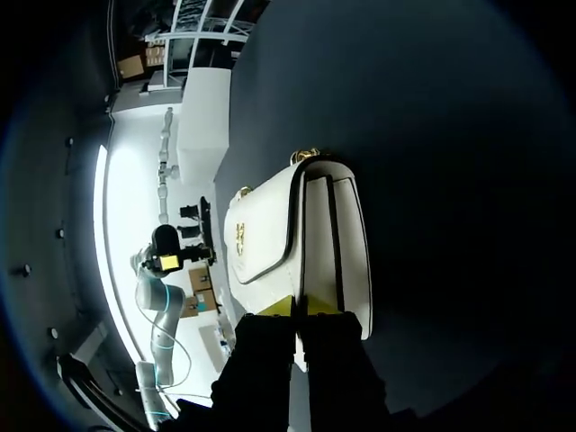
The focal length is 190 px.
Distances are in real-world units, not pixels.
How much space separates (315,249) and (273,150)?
163 mm

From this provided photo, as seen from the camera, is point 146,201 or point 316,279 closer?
point 316,279

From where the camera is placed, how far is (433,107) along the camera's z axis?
69mm

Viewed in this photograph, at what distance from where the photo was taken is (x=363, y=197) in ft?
0.409

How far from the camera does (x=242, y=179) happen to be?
36.1 centimetres

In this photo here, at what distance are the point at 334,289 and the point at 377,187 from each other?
72 mm

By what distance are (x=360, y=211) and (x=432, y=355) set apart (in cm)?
11.4

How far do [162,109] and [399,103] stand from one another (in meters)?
3.652

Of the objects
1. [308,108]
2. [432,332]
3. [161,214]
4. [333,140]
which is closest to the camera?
[432,332]

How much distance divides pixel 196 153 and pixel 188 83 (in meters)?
0.237

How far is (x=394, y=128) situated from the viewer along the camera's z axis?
94mm

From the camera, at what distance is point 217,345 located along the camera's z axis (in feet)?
8.694

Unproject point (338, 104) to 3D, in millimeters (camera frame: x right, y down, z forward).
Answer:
(33, -95, 129)

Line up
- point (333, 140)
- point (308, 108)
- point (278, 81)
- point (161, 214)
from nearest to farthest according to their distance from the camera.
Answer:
point (333, 140), point (308, 108), point (278, 81), point (161, 214)

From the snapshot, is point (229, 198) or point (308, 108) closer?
point (308, 108)

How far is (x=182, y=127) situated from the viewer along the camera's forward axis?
1.271ft

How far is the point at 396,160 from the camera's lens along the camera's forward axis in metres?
0.098

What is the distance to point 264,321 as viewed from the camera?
0.251ft

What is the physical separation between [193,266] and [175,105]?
2.703 meters

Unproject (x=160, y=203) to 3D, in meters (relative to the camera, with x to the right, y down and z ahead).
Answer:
(-1.466, -0.209, 1.665)

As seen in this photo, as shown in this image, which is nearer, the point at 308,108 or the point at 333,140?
the point at 333,140

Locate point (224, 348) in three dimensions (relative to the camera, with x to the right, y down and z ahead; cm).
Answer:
(-122.3, 212.0, 254.2)

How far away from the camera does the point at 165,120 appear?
1.647 metres
